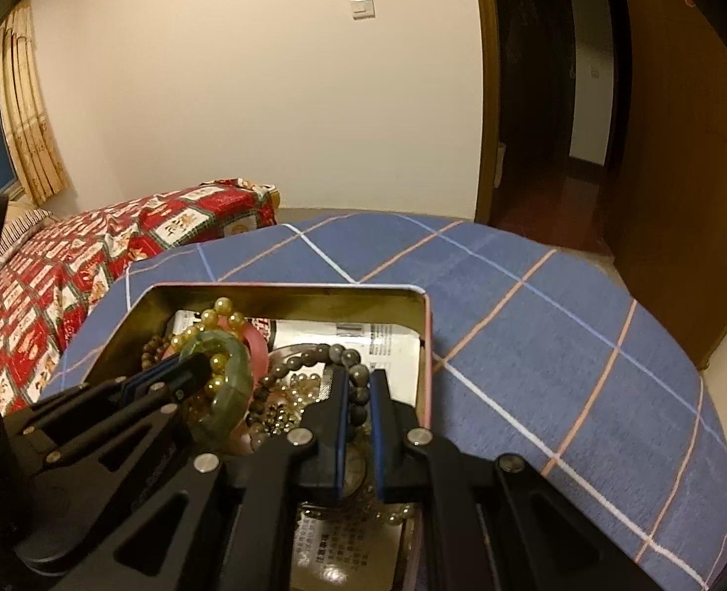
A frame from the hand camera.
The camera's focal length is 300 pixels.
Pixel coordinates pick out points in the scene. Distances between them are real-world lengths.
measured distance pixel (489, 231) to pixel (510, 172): 2331 millimetres
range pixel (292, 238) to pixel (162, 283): 129 millimetres
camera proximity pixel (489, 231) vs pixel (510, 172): Pixel (489, 231)
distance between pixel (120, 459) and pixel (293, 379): 101 millimetres
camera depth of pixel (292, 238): 277 millimetres
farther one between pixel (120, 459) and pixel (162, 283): Pixel (162, 283)
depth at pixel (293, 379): 154 millimetres
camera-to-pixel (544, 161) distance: 2244 millimetres
